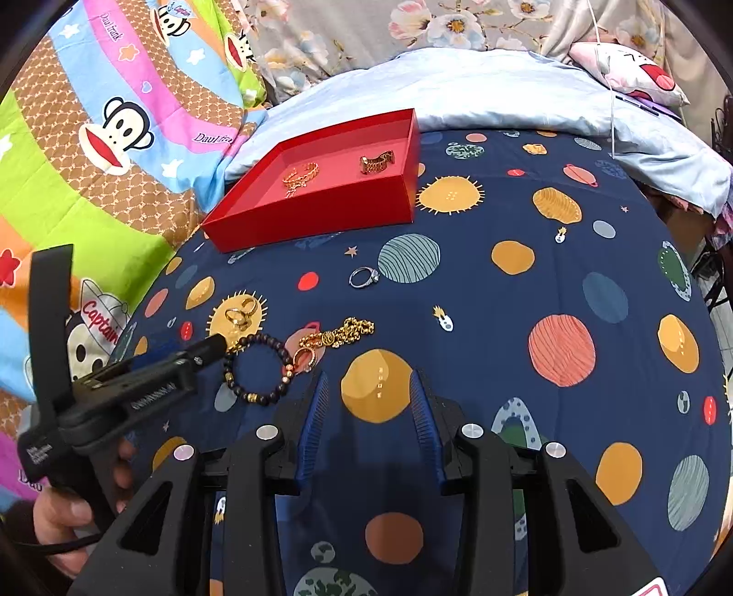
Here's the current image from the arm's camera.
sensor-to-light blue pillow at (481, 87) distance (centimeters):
43.4
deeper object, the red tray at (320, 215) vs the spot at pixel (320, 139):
spot at pixel (320, 139)
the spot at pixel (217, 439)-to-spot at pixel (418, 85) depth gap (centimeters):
34.4
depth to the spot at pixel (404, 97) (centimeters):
45.3
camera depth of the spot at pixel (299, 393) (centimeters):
17.6
